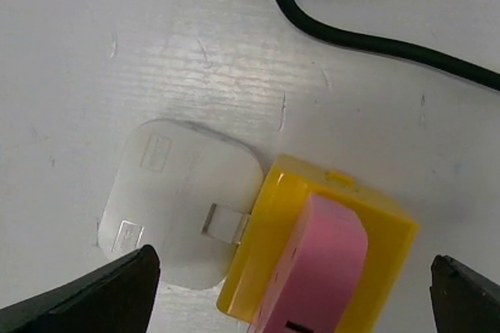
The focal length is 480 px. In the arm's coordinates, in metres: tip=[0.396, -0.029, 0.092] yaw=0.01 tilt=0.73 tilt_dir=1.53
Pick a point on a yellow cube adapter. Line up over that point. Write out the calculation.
Yellow cube adapter: pixel (294, 179)
Where the gripper would land: (293, 263)
Offset right in the picture ≈ 0.000 m
Offset up in the picture ≈ 0.025 m
Picture right, in the arm's axes = (cos(yaw), sin(yaw)) = (cos(0.01), sin(0.01)) = (1.000, 0.010)
Picture up, in the arm's axes = (-sin(yaw), cos(yaw)) = (-0.010, 1.000)
Move = offset right × picture right + offset up × picture up = 0.000 × (1.000, 0.010) + 0.025 × (-0.010, 1.000) = (0.000, 0.025) m
Target = tip + move = (0.396, -0.029) + (0.000, 0.025) = (0.396, -0.004) m
Length of the move = √(0.000² + 0.025²) = 0.025 m
Lined up already (within 0.02 m)? 0.025 ≥ 0.02, so no
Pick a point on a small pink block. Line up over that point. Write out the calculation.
Small pink block: pixel (310, 290)
Where the gripper would land: (293, 263)
Offset right in the picture ≈ 0.004 m
Offset up in the picture ≈ 0.003 m
Picture right, in the arm's axes = (cos(yaw), sin(yaw)) = (cos(0.01), sin(0.01)) = (1.000, 0.010)
Picture up, in the arm's axes = (-sin(yaw), cos(yaw)) = (-0.010, 1.000)
Move = offset right × picture right + offset up × picture up = 0.004 × (1.000, 0.010) + 0.003 × (-0.010, 1.000) = (0.004, 0.003) m
Target = tip + move = (0.396, -0.029) + (0.004, 0.003) = (0.400, -0.026) m
Length of the move = √(0.004² + 0.003²) = 0.005 m
Lined up already (within 0.02 m)? 0.005 < 0.02, so yes
